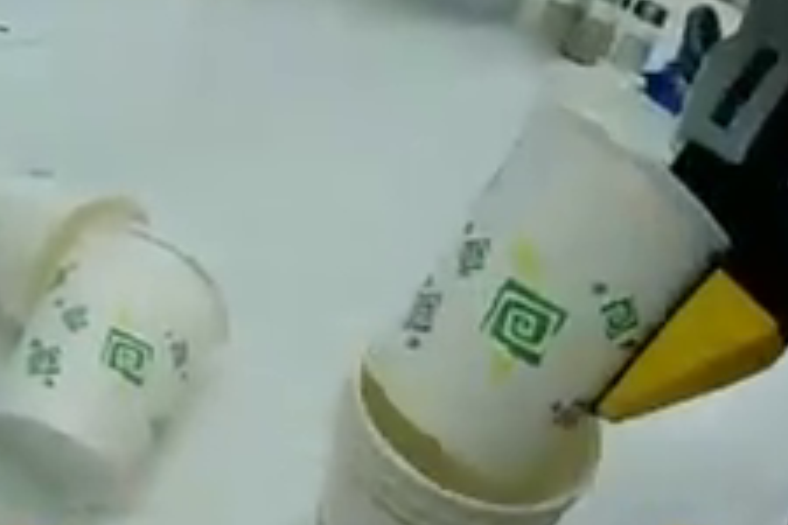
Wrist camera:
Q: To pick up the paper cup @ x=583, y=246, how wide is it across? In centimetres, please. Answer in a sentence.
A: The paper cup @ x=583, y=246 is roughly 5 cm across.
